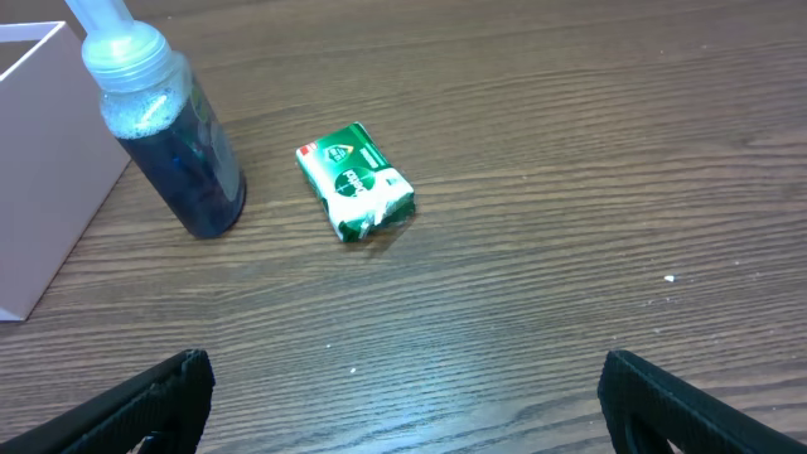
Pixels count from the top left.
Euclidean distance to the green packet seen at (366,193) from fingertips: 179 millimetres.
